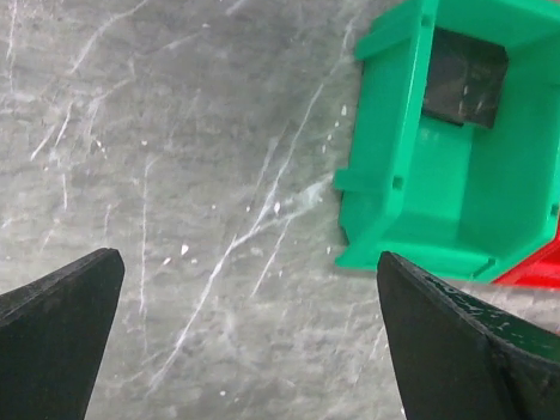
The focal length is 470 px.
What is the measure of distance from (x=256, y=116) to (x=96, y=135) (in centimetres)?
10.1

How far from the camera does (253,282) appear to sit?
31.7 centimetres

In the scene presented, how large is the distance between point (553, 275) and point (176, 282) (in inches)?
10.53

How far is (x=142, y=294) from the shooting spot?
0.295 m

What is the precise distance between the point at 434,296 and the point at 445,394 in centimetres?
2.0

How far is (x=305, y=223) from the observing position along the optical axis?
12.80 inches

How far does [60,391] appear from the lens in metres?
0.104

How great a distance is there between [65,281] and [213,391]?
0.765 feet

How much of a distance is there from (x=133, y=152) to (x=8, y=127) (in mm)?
71

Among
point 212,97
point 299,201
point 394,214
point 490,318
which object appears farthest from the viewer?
point 299,201

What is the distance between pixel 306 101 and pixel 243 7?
0.073m

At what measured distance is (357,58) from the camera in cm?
32.4

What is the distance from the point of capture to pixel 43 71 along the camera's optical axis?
26.7 centimetres

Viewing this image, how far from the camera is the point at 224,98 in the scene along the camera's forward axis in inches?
11.86

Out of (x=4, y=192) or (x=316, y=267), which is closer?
(x=4, y=192)

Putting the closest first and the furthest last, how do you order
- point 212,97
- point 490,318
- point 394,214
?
point 490,318 < point 394,214 < point 212,97

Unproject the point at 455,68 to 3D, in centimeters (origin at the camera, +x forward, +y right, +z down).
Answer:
(32.2, 12.0, -9.7)

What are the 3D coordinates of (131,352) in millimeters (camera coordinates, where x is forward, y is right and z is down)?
(296, -95, 91)

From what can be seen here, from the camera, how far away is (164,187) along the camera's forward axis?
0.294 meters

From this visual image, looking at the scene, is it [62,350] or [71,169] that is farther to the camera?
[71,169]

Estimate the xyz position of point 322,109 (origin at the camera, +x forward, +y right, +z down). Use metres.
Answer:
(0.322, 0.029, -0.069)

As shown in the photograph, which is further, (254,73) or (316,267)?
(316,267)

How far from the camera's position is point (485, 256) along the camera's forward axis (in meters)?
0.320
